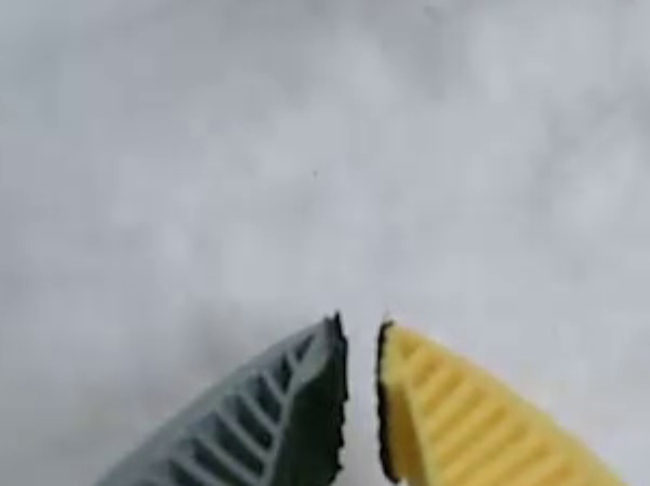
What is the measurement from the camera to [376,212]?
16.1 cm

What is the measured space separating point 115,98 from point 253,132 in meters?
0.028

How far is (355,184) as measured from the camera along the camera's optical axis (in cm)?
16.3

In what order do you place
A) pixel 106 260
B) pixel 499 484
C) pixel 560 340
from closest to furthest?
pixel 499 484 → pixel 560 340 → pixel 106 260

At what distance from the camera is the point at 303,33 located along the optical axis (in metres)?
0.172

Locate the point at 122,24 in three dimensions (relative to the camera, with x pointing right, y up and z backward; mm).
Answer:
(-37, 40, -183)

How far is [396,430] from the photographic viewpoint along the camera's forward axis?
0.119 metres

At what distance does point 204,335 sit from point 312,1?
0.061m

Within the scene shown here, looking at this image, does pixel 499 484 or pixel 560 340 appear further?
pixel 560 340

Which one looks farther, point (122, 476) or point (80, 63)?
point (80, 63)

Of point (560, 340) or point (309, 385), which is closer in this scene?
point (309, 385)

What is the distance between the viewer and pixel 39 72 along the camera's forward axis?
0.609ft

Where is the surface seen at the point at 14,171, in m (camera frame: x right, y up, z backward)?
(-0.056, 0.013, -0.182)

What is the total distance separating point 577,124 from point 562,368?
1.54 inches

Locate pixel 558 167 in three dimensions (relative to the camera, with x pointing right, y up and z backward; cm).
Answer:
(3.7, 1.2, -15.4)

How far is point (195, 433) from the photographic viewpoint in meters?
0.109

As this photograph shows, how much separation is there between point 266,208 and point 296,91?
0.070 feet

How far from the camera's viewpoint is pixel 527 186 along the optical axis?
0.507 feet

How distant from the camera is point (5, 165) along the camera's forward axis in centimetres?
18.3

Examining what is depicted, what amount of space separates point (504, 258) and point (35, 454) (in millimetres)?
84

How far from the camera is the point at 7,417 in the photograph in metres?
0.173

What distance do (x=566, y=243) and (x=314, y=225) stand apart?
1.65 inches

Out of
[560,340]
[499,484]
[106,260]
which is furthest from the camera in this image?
[106,260]
